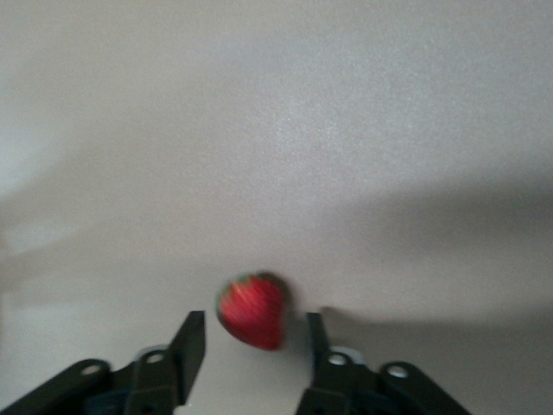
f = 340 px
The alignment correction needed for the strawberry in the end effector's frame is 0.1 inches to the left and 0.8 inches up.
